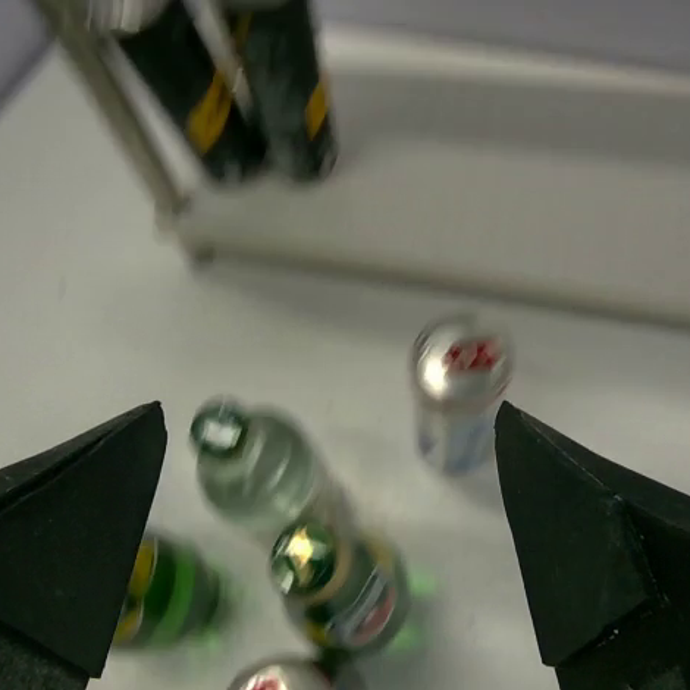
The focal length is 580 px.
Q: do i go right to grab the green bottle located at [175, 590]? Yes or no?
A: No.
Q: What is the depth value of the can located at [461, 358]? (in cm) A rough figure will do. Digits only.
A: 31
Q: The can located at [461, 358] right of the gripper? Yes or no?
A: Yes.
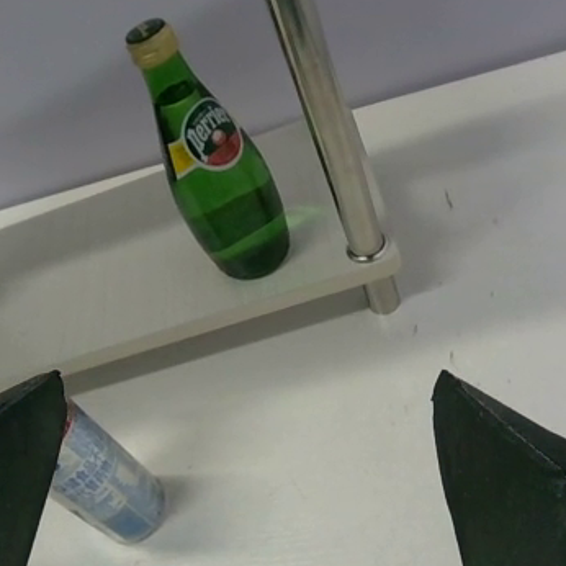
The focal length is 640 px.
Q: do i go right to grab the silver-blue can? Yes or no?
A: No.
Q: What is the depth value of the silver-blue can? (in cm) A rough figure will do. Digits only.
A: 39
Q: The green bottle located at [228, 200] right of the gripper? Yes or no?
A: No.
